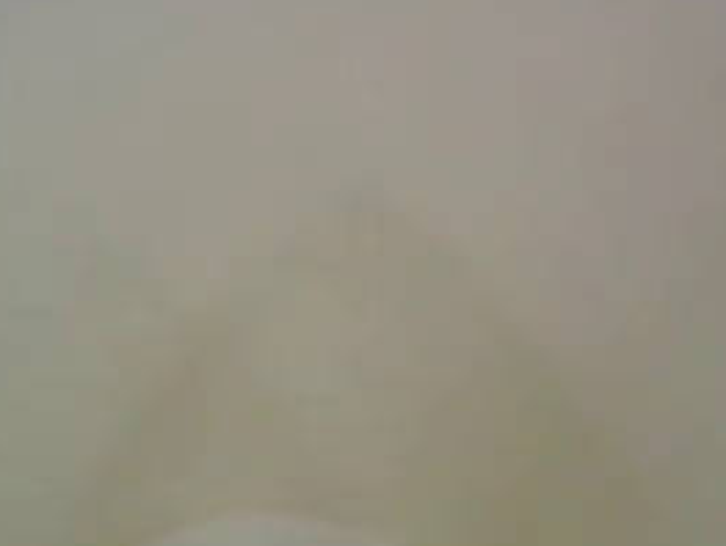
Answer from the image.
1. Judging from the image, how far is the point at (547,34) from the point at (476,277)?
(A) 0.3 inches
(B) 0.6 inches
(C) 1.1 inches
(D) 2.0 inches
C
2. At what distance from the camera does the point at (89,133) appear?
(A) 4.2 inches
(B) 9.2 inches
A
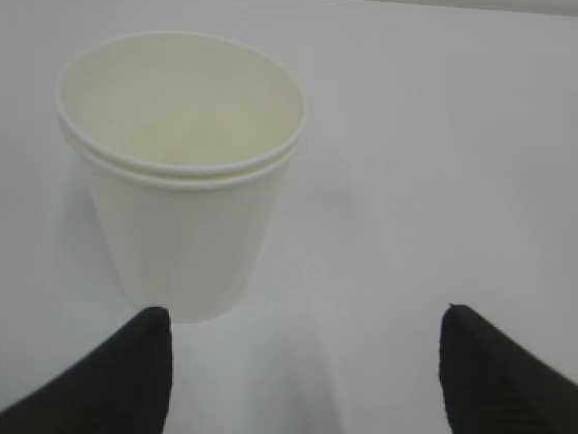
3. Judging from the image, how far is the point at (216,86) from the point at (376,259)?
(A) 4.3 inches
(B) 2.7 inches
A
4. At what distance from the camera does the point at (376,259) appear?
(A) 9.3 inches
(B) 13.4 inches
A
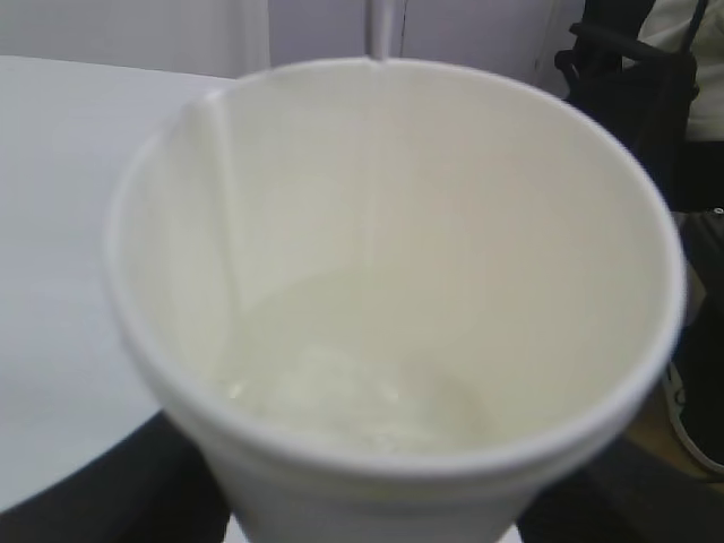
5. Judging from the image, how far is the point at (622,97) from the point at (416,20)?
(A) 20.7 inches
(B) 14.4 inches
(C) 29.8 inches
C
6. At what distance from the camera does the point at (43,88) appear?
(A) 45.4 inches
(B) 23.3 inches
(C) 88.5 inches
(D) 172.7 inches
B
